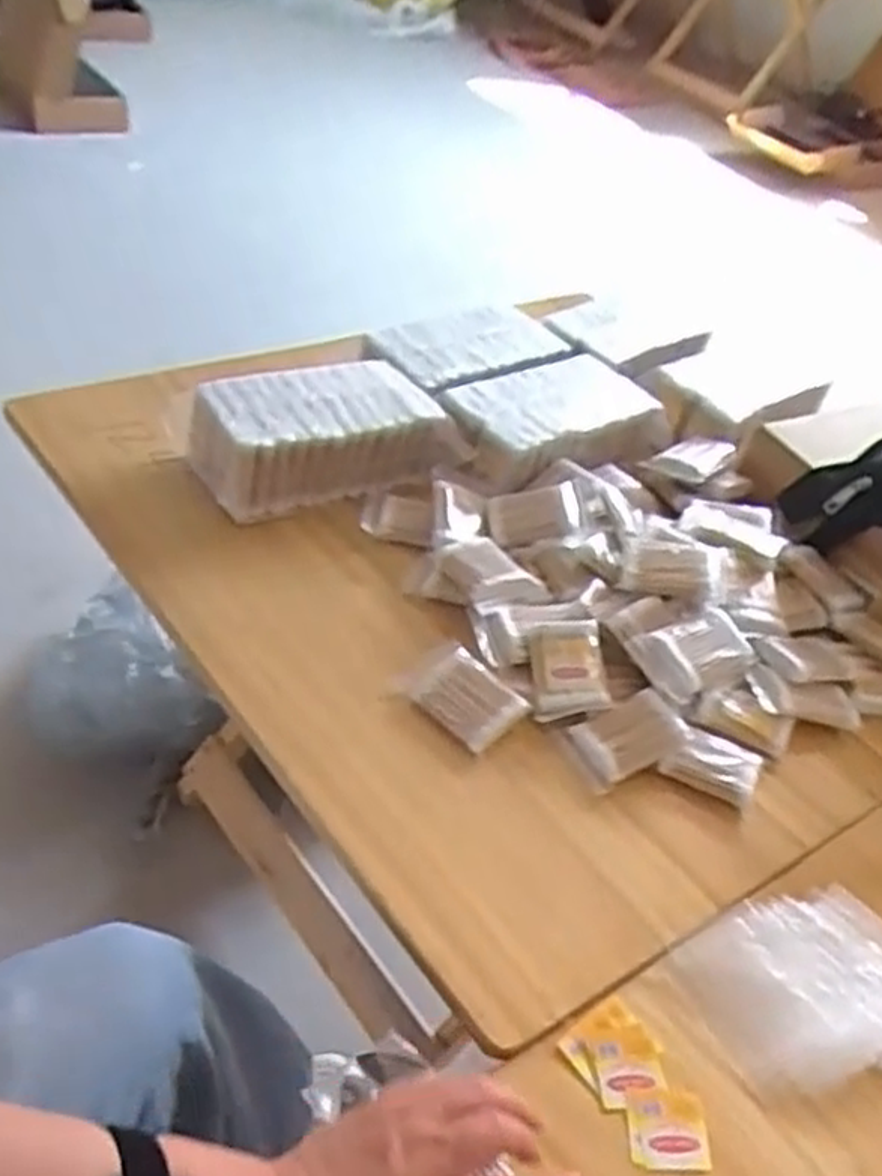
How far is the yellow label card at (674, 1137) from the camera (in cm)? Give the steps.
Edge pixels: (627, 1130), (707, 1130)
Actual size: about 4.6 cm
Size in pixels = 707 - 627 = 80 px
Focal length: about 1020 px
Depth = focal length * actual size / size in pixels = 1020 * 4.6 / 80 = 58.6 cm
